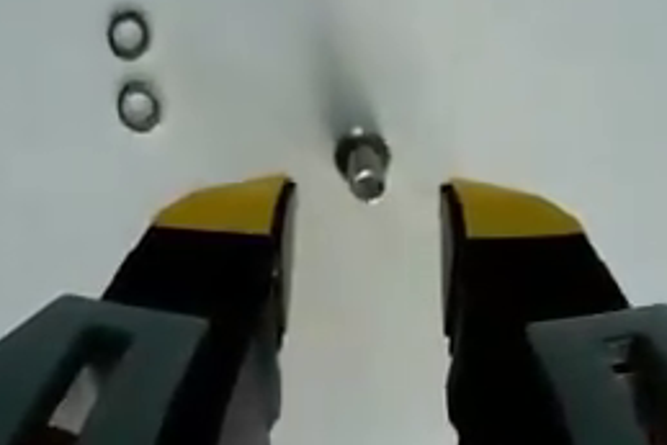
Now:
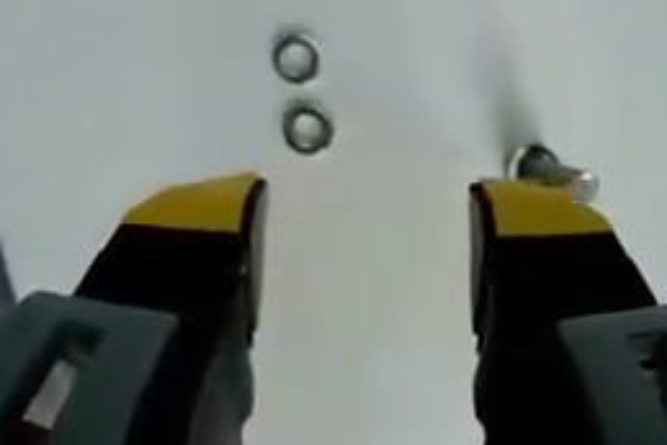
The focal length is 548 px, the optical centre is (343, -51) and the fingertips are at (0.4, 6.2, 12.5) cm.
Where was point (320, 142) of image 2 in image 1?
[151, 119]
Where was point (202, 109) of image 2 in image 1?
[47, 87]
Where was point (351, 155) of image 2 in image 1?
[181, 132]
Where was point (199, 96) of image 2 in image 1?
[45, 74]
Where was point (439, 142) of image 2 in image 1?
[268, 119]
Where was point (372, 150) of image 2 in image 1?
[202, 127]
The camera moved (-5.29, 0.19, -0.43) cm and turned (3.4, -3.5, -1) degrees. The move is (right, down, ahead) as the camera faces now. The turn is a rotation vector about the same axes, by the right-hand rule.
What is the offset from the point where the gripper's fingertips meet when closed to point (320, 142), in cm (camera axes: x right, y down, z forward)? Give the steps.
Same point in image 1: (151, 119)
Lens distortion: too large to triangulate
Estimated depth: about 19.5 cm
Right of the camera: about -0.9 cm
Down from the camera: about 7.2 cm
Offset = (right, down, depth) - fingertips = (-0.9, 7.2, 19.5) - (0.4, 6.2, 12.5) = (-1.3, 1.0, 7.0) cm
Between the fingers? no
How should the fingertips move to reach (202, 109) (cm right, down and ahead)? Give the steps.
Same point in image 1: (47, 87)
Lens distortion: too large to triangulate
Estimated depth: about 20.2 cm
Right of the camera: about -5.5 cm
Down from the camera: about 6.2 cm
Offset = (right, down, depth) - fingertips = (-5.5, 6.2, 20.2) - (0.4, 6.2, 12.5) = (-5.9, 0.0, 7.7) cm
Between the fingers? no
